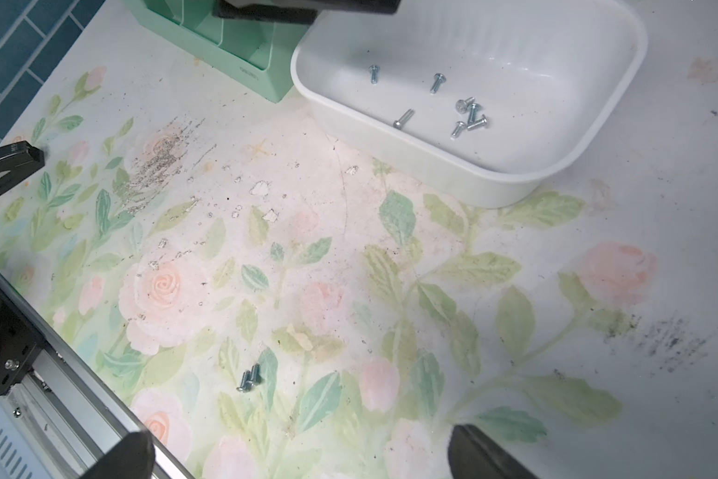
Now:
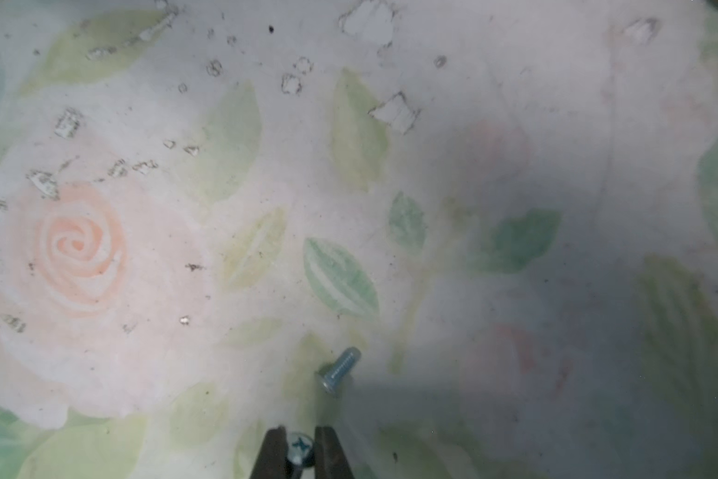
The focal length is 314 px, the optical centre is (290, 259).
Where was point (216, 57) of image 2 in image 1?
[210, 211]
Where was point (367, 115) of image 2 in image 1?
[261, 219]
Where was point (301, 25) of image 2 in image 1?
[237, 195]
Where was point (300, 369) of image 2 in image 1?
[241, 313]
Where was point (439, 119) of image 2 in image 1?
[285, 215]
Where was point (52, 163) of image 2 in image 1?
[156, 257]
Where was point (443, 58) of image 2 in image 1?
[285, 194]
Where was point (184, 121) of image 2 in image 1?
[199, 234]
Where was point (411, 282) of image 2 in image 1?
[280, 273]
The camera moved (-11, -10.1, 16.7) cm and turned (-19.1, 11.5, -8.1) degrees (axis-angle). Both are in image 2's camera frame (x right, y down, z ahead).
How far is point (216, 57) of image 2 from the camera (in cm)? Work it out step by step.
In image 1: (210, 211)
Lens distortion: small, but non-square pixels can throw off triangulation
Estimated depth ≈ 12.5 cm
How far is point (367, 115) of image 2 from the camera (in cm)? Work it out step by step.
In image 1: (261, 219)
Lens distortion: small, but non-square pixels can throw off triangulation
Estimated depth ≈ 12.1 cm
